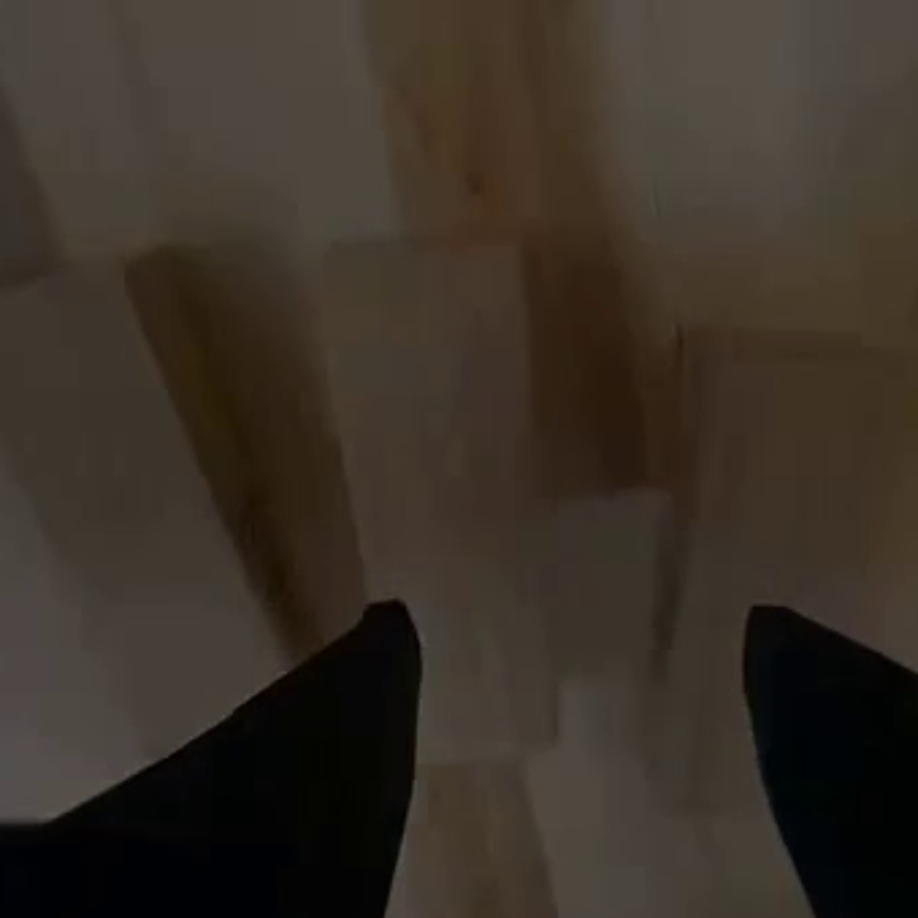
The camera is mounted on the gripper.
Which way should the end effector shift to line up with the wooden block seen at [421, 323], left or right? left
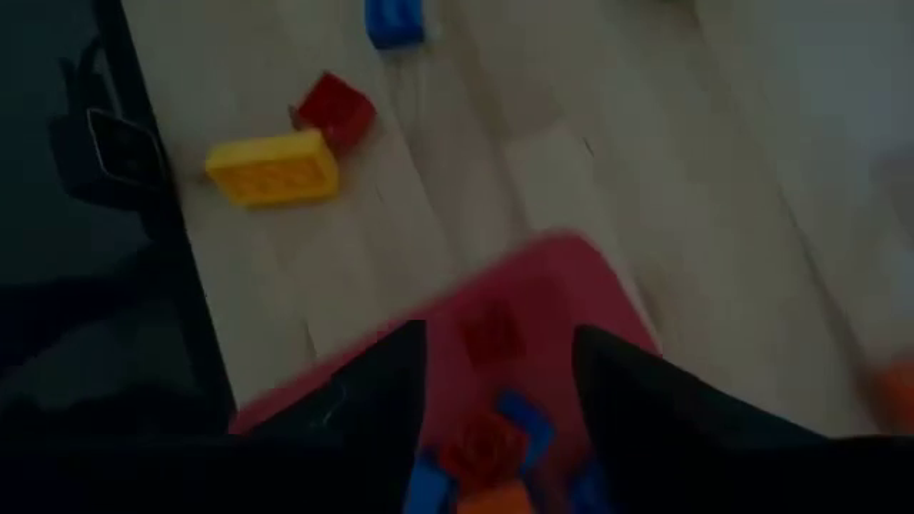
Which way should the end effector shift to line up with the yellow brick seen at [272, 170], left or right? left
